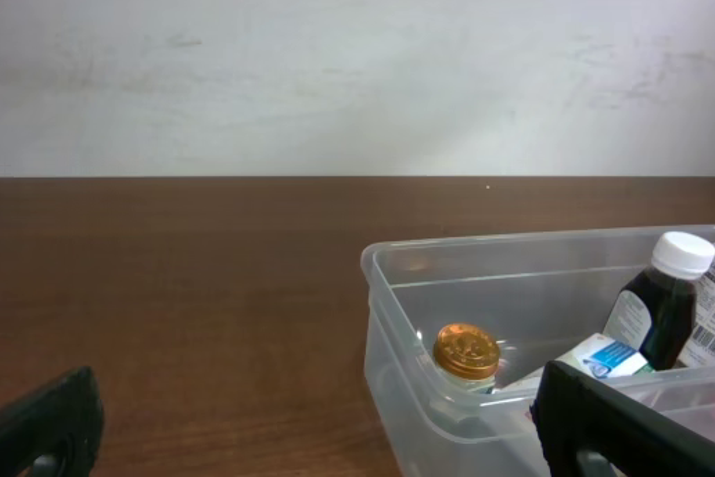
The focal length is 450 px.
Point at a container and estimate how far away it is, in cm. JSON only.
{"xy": [530, 284], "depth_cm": 34.3}
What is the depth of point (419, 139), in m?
0.64
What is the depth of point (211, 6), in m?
0.51
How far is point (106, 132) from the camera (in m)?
0.56
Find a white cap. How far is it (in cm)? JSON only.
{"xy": [683, 255], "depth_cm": 29.1}
